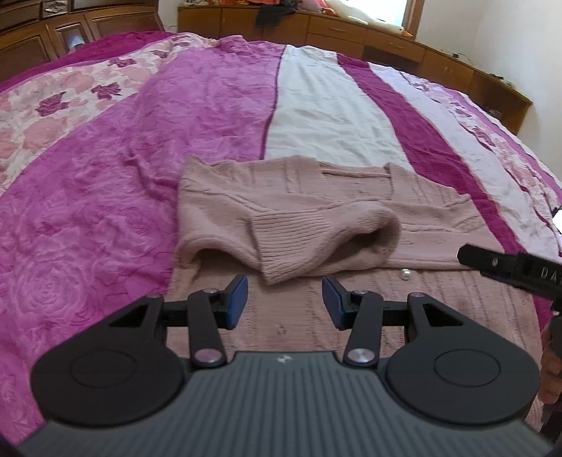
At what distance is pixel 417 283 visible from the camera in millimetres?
247

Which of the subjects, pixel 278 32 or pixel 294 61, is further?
pixel 278 32

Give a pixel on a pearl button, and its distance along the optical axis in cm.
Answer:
(406, 273), 25.1 cm

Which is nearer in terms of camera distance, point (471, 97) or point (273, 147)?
point (273, 147)

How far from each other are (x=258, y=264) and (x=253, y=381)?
6.96 inches

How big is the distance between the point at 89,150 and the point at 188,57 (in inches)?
23.06

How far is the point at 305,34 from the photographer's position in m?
1.869

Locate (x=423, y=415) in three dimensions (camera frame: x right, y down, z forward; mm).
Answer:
(29, 42, 37)

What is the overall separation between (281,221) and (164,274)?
0.415ft

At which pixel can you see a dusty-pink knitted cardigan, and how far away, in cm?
(316, 197), 31.9 cm

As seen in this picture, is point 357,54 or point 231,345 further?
point 357,54

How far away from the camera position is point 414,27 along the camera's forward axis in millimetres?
2012

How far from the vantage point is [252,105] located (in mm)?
528

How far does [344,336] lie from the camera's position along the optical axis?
20.2cm

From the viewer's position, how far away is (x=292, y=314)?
0.209 meters

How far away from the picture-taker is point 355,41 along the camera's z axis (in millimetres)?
1896

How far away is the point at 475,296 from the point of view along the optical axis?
0.797ft

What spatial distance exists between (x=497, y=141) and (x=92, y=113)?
4.155 feet

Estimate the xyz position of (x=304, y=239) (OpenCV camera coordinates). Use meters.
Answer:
(0.019, 0.022, 0.251)
